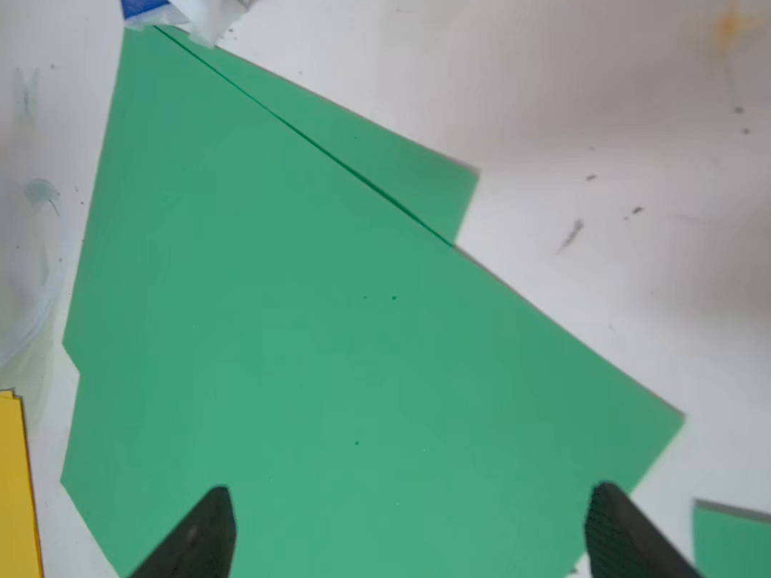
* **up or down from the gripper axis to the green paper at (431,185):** up
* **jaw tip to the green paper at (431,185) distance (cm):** 9.9
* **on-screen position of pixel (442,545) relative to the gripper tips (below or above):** below
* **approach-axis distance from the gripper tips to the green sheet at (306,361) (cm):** 10.0
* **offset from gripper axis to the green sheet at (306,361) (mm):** 47 left, then 53 down
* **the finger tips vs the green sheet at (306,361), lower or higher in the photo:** lower
